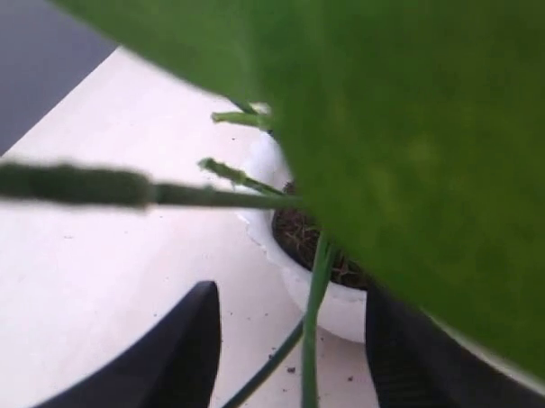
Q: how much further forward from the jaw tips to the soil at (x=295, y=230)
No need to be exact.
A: Close to 3 in.
